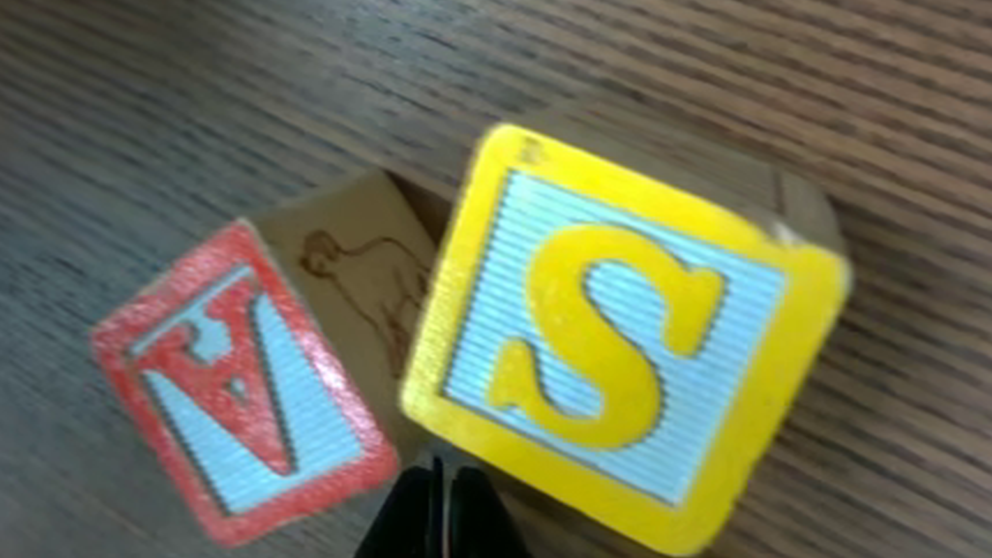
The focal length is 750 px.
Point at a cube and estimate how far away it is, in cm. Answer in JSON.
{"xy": [250, 353], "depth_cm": 7.5}
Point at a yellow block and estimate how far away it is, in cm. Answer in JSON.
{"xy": [640, 298], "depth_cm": 5.9}
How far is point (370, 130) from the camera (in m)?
0.098
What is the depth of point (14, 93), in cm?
12.2
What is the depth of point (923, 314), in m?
0.078
